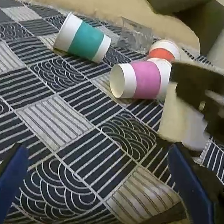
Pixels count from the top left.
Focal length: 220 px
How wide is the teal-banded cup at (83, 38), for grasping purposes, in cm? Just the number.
6.2

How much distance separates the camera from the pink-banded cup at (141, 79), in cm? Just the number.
33.7

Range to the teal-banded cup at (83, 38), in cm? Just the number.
38.1

